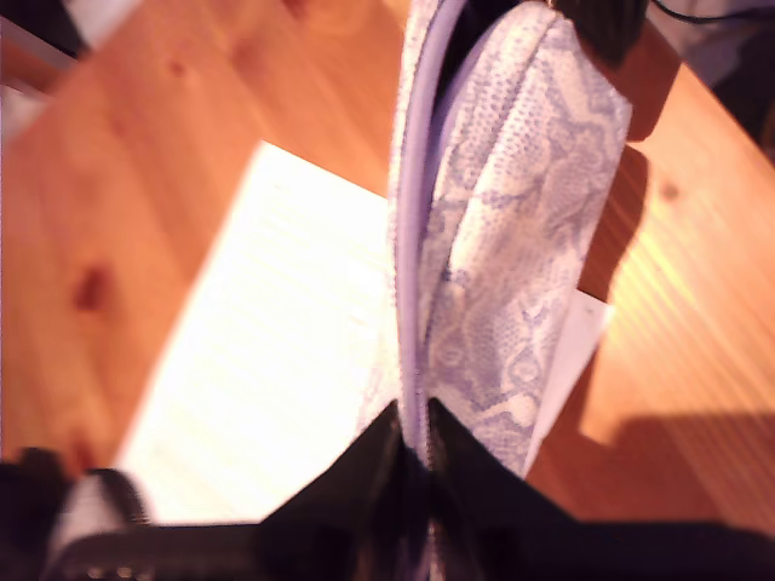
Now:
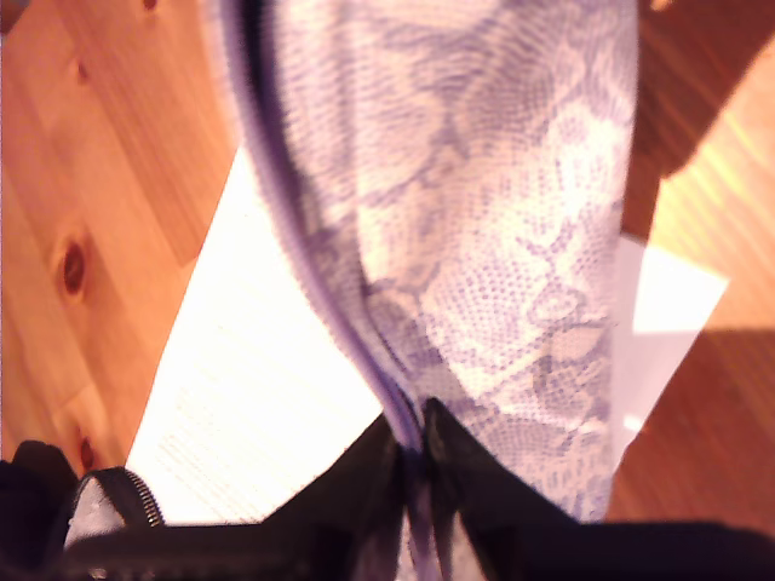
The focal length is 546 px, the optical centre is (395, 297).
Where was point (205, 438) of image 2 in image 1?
[196, 437]
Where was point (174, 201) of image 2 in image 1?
[185, 231]
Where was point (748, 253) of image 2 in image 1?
[636, 269]
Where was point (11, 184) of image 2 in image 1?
[39, 217]
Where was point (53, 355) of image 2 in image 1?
[62, 366]
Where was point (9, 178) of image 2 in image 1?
[37, 212]
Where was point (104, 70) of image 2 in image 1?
[133, 124]
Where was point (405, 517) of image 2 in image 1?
moved
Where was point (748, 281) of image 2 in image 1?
[637, 290]
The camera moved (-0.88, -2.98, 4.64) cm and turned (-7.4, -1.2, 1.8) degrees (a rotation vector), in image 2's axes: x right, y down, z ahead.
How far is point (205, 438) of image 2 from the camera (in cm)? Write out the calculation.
Same point in image 1: (196, 437)
Lens distortion: small
Without the rotation = (196, 437) rotated by (7.4, 1.2, -1.8) degrees = (217, 369)
Parallax in y = 369 - 438 = -69 px
Pixels from centre = 369 - 297 = 72 px
Depth = (focal length * move down - pixels from centre * move ahead) / parallax = (546 * (-2.98) - 72 * 4.64) / (-69) = (-1627.08 - 334.08) / (-69) = -1961.16 / (-69) = 28.4 cm
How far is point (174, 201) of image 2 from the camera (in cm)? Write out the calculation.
Same point in image 1: (185, 231)
Lens distortion: small
Without the rotation = (185, 231) rotated by (7.4, 1.2, -1.8) degrees = (190, 165)
Parallax in y = 165 - 201 = -36 px
Pixels from centre = 165 - 297 = -132 px
Depth = (focal length * move down - pixels from centre * move ahead) / parallax = (546 * (-2.98) - (-132) * 4.64) / (-36) = (-1627.08 - (-612.48)) / (-36) = -1014.6 / (-36) = 28.2 cm
